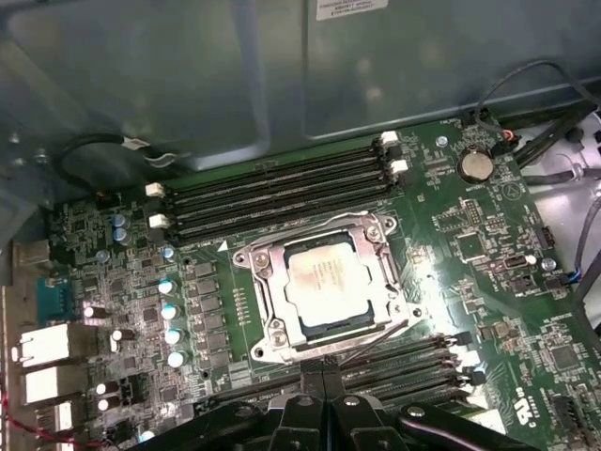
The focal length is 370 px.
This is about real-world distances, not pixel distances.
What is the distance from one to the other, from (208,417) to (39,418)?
145mm

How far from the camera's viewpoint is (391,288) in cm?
21.7

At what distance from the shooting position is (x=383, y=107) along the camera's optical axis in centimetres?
22.7

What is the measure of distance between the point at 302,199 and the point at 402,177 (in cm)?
6.2

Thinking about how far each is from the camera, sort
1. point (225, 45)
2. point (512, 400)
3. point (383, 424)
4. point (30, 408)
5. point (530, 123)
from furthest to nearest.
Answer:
point (530, 123)
point (512, 400)
point (30, 408)
point (225, 45)
point (383, 424)

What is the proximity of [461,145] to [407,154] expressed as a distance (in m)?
0.038

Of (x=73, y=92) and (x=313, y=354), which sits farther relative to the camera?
(x=313, y=354)

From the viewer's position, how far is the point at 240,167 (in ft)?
0.797

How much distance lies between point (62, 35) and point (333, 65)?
0.113 m

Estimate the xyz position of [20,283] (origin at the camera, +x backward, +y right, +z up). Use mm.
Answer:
(-197, -149, -29)

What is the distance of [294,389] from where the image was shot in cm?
20.1

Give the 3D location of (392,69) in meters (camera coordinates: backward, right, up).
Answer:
(-0.194, 0.049, 0.083)

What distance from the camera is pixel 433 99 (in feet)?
0.757

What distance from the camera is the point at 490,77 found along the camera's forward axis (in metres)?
0.222

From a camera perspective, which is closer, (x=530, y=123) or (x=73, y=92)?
(x=73, y=92)

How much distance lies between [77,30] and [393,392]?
21.8 centimetres

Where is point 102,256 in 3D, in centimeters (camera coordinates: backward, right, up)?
(-22.5, -11.9, -1.6)

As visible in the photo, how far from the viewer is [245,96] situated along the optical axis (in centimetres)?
18.8

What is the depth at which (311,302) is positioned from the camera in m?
0.211

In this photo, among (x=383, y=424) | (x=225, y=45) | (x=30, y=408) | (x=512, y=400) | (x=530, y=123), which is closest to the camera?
(x=383, y=424)

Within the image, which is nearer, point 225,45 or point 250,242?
point 225,45

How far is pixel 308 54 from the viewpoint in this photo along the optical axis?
0.168 meters

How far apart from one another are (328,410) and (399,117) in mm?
190
